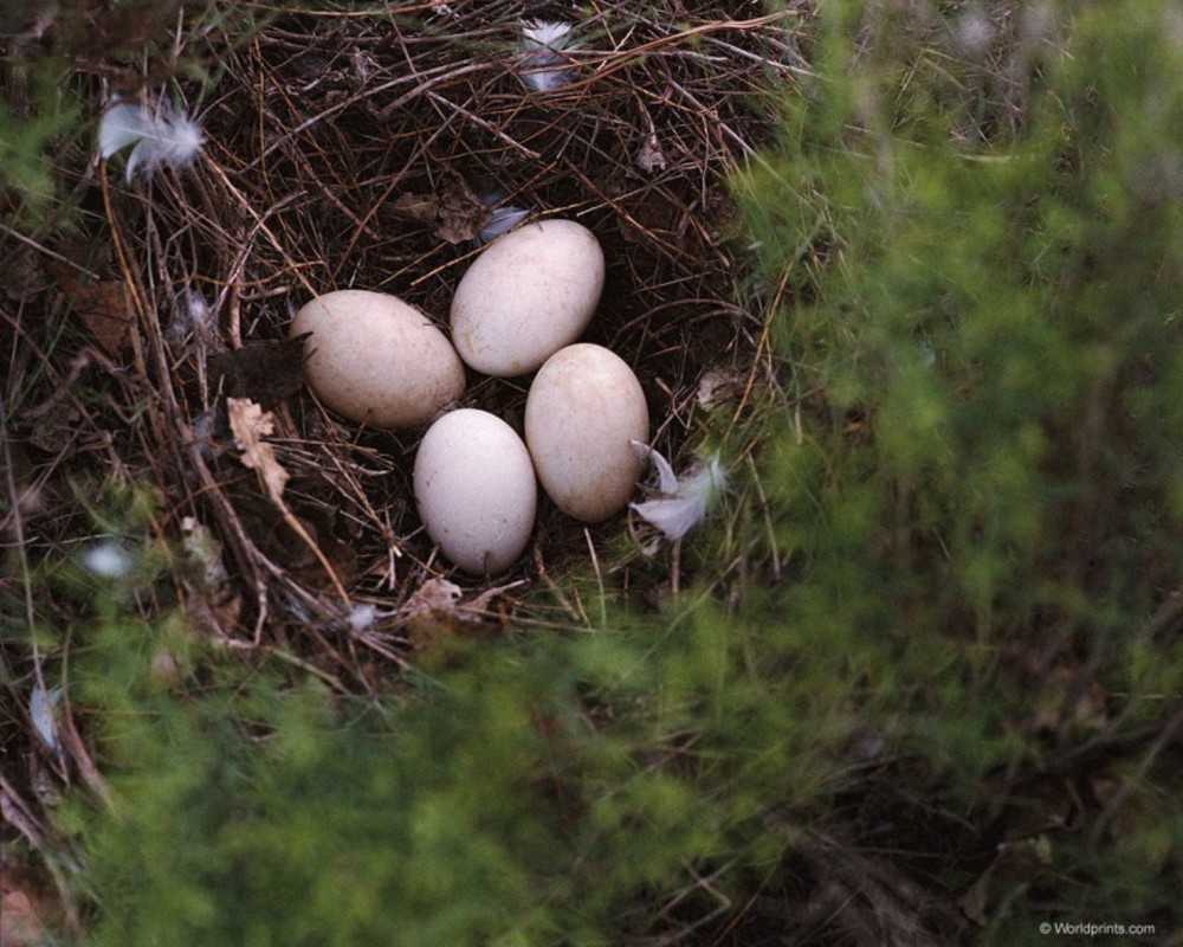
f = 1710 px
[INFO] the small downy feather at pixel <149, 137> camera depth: 65.4 centimeters.
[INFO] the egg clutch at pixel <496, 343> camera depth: 70.7 centimeters.
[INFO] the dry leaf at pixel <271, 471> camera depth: 64.1 centimeters.
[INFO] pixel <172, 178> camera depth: 67.2 centimeters.
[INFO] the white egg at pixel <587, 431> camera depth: 67.8 centimeters.
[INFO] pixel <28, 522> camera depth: 63.5 centimeters.
